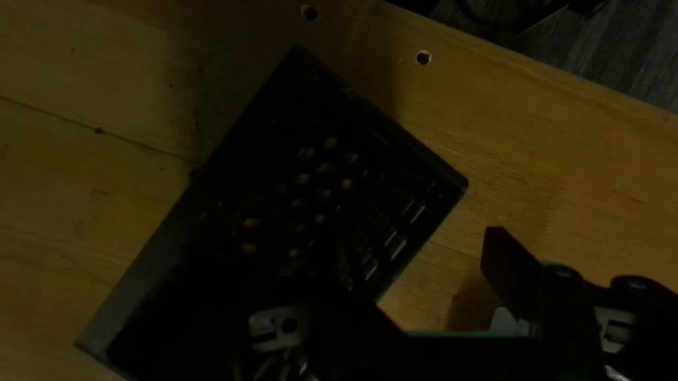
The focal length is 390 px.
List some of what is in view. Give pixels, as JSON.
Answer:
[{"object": "dark box", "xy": [297, 174]}]

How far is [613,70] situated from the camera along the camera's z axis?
1.165 meters

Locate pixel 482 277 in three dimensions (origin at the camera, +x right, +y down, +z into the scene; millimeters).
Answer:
(102, 61, 282)

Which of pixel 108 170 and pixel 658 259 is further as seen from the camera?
pixel 658 259

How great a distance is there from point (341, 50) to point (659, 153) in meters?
0.234

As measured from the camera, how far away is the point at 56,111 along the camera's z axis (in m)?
0.256

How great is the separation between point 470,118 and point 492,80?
29 millimetres

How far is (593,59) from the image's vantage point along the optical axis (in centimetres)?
115.9

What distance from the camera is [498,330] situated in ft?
0.941

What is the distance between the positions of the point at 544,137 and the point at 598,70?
114.1cm

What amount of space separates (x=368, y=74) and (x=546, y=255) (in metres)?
0.181

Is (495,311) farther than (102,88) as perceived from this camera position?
Yes

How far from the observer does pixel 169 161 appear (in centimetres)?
26.2

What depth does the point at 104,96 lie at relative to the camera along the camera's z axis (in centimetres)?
25.6

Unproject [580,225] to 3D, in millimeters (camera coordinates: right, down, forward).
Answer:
(172, 24, 279)

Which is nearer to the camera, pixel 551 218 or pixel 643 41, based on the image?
pixel 551 218

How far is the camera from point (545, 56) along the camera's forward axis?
115.1 cm

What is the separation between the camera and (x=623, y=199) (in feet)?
0.912
